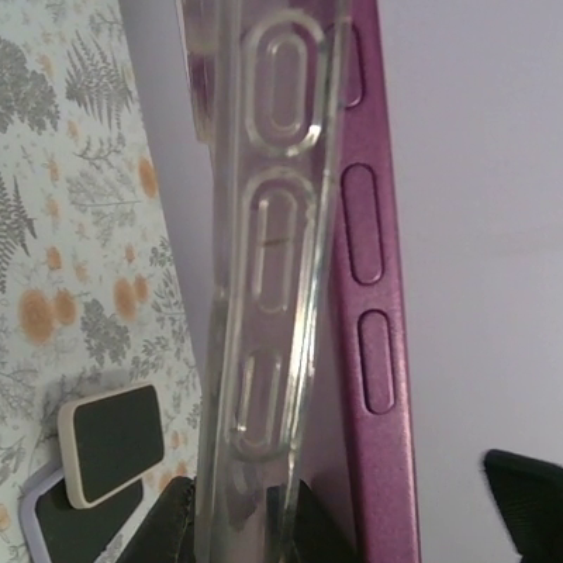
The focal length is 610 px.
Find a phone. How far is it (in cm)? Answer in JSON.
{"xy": [111, 424], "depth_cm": 47.6}
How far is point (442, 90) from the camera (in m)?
0.68
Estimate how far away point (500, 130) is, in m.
0.67
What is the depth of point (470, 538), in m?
0.74
